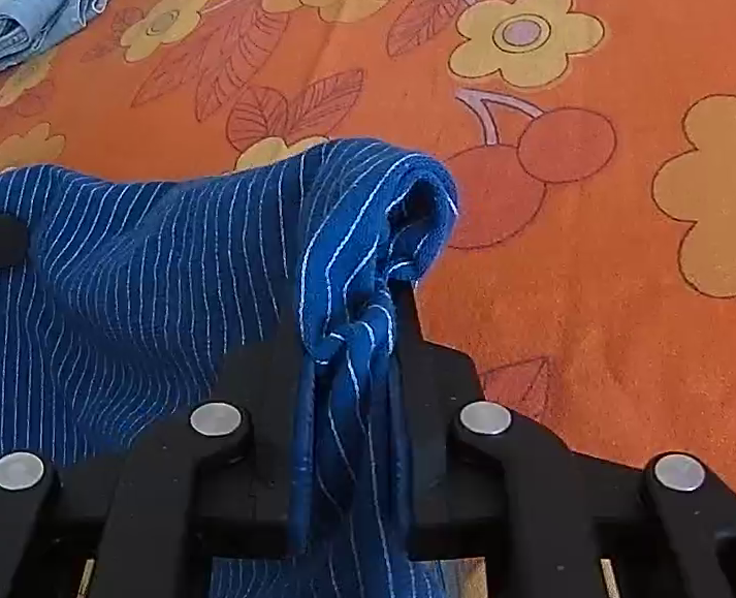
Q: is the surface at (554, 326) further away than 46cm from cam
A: no
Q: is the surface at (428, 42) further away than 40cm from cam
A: no
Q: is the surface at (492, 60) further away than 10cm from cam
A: yes
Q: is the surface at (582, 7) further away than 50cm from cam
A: no
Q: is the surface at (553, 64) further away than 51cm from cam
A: no
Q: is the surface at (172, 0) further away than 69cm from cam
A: no
